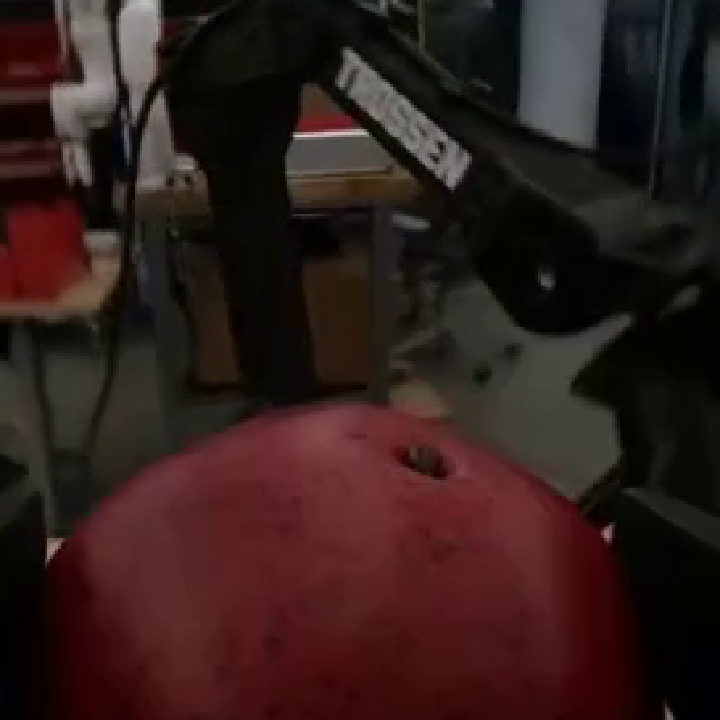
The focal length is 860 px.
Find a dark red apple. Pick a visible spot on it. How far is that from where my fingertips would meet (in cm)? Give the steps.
Where the fingertips would meet: at (345, 537), depth ≈ 11.0 cm
Dark red apple: at (333, 679), depth ≈ 7.6 cm
Ahead = object depth − fingertip depth = 7.6 − 11.0 = -3.4 cm
Right of the fingertips ≈ -0.4 cm
Down from the fingertips ≈ 0.7 cm
Total distance = √(ahead² + right² + down²) = √((-3.4)² + (-0.4)² + 0.7²) = 3.5 cm
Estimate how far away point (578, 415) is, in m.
3.279
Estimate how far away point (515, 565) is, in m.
0.085
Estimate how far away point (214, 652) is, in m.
0.079
